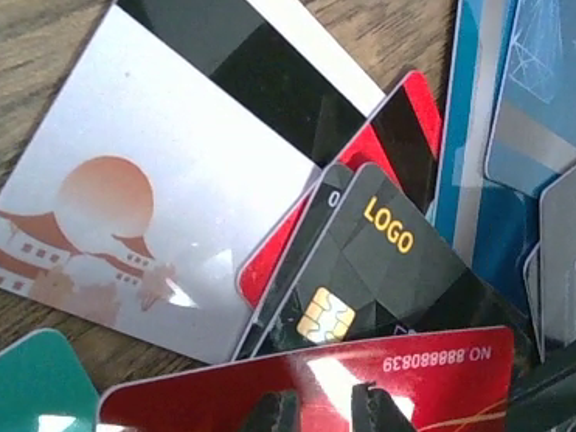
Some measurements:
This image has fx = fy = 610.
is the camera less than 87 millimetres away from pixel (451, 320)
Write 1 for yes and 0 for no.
0
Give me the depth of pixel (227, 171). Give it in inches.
Approximately 3.5 inches
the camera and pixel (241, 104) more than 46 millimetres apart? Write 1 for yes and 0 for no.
1
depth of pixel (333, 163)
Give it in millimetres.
Approximately 101 millimetres
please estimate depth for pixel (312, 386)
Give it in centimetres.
Approximately 10.1 centimetres
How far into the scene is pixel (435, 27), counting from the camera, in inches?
Approximately 4.5 inches
